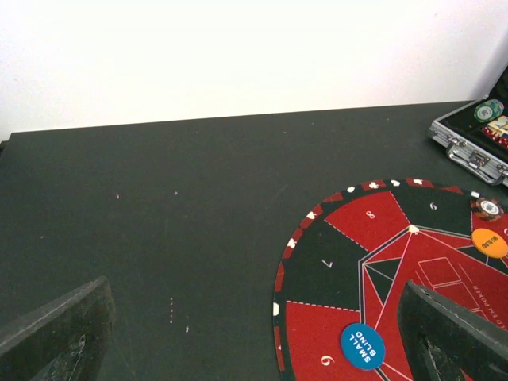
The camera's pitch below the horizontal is 48°.
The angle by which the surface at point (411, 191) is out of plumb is 90°.
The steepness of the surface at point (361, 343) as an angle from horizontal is 0°.
